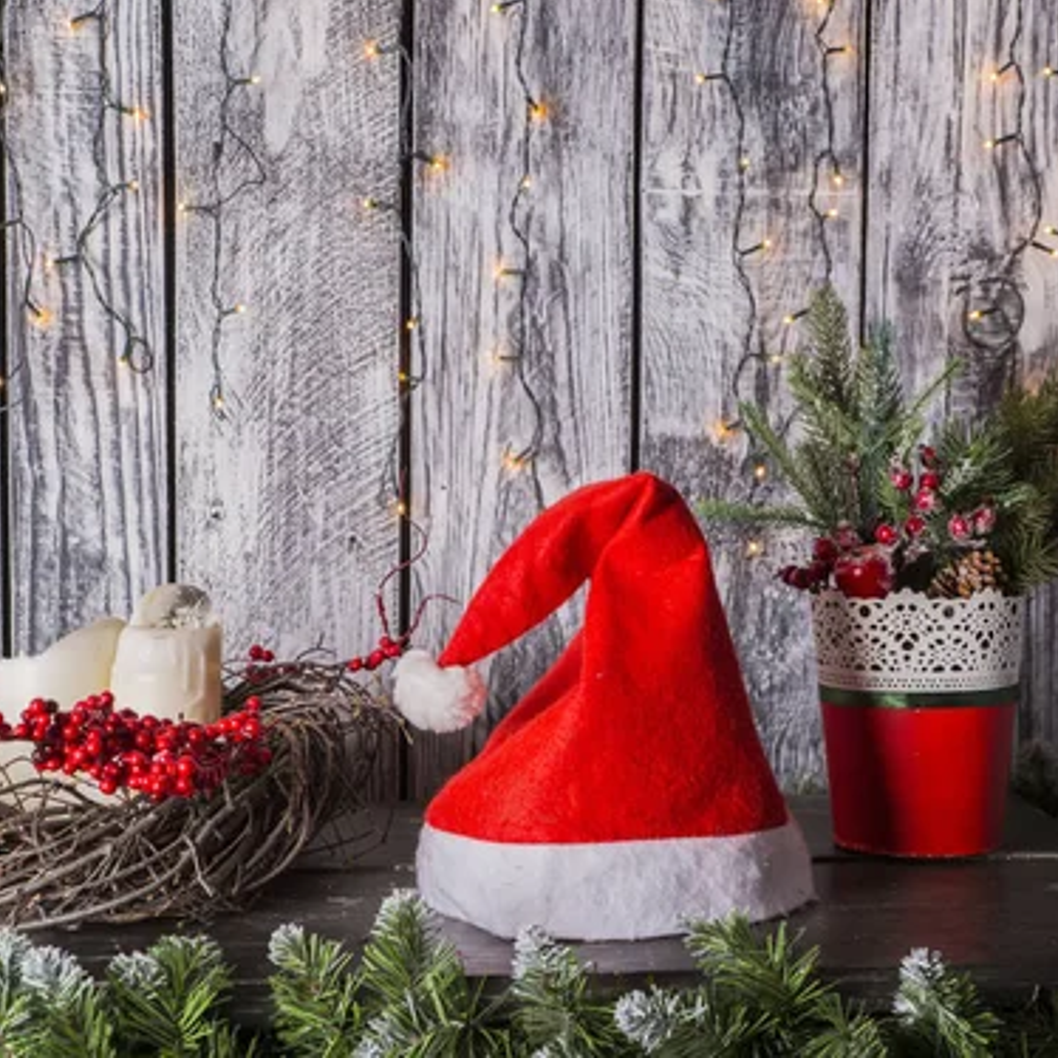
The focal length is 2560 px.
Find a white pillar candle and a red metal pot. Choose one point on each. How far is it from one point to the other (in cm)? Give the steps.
White pillar candle: at (46, 683), depth ≈ 166.9 cm
Red metal pot: at (917, 719), depth ≈ 174.2 cm
Offset in the image plane ≈ 58.1 cm
Depth offset = 174.2 - 166.9 = 7.3 cm
Straight-line distance = √(offset in the image plane² + depth offset²) = √(58.1² + 7.3²) = 58.6 cm
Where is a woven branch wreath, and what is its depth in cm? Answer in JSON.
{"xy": [69, 827], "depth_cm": 156.0}
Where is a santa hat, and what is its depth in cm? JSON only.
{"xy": [603, 739], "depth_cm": 159.2}
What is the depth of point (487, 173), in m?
1.956
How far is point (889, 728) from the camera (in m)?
1.749
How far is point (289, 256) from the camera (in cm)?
194.4
